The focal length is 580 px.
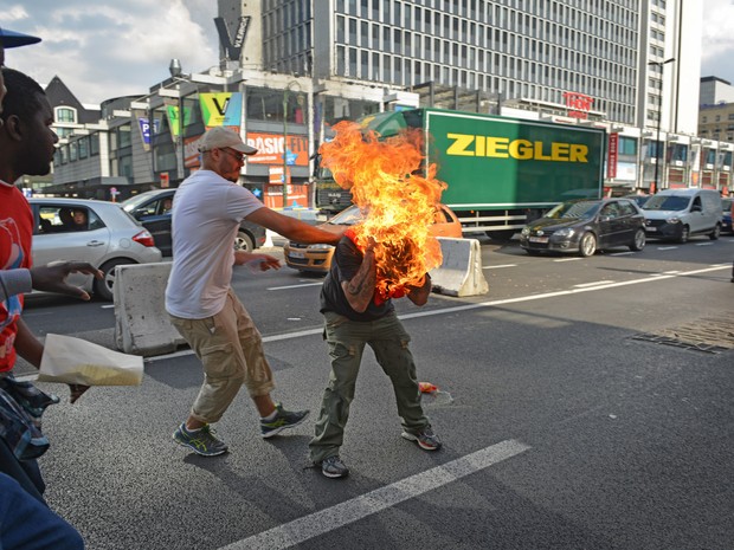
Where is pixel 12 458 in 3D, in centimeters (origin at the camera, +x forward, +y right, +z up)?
(150, -92, -48)

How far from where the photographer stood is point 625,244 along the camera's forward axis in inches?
685

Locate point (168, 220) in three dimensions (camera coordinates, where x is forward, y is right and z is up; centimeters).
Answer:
(1368, -470, 129)

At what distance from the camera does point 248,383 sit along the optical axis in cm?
387

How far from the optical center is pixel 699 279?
11820 millimetres

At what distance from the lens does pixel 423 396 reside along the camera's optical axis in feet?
15.8

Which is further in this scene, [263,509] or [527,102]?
[527,102]

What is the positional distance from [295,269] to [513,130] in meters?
10.1

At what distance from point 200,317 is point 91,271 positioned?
1431 millimetres

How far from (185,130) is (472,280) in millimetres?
37991

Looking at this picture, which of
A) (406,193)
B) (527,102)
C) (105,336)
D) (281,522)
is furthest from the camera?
(527,102)

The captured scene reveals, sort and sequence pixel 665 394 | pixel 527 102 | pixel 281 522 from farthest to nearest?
pixel 527 102 > pixel 665 394 > pixel 281 522

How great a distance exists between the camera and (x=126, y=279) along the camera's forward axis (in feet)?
20.8

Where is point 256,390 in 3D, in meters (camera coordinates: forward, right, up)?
(3.90, -0.75, -0.78)

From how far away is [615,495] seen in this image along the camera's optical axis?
10.5ft

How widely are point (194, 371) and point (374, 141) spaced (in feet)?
10.4

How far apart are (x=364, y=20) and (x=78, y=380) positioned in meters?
74.5

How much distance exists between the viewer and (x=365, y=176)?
3408 mm

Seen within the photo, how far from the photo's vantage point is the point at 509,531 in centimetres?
283

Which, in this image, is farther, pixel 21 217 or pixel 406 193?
pixel 406 193

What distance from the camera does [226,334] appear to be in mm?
3490

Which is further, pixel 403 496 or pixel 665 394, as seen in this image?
pixel 665 394

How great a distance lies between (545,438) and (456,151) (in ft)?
48.0
